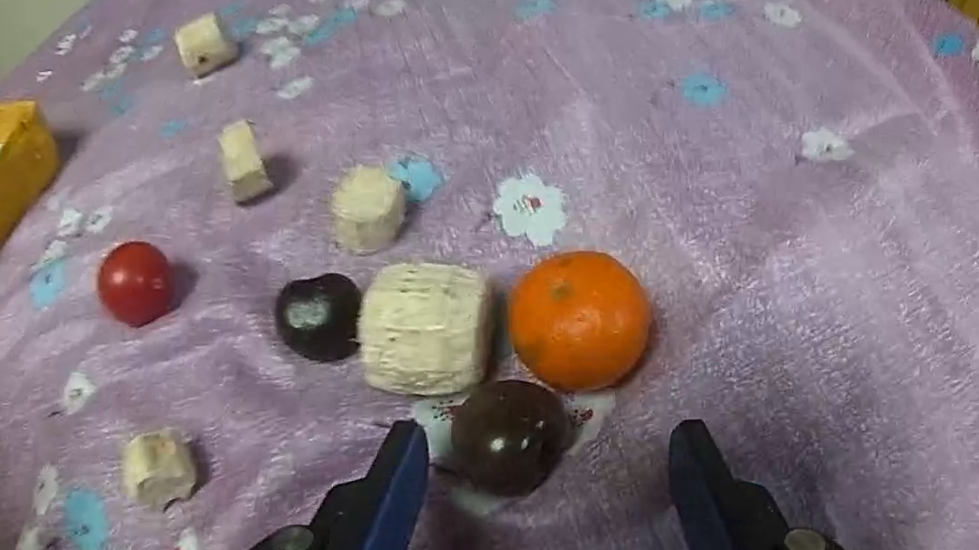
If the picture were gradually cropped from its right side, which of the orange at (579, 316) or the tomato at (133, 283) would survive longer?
the tomato
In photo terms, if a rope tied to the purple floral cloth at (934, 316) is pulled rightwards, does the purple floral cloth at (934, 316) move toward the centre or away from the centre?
away from the centre
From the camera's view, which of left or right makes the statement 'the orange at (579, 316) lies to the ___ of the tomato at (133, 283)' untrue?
left
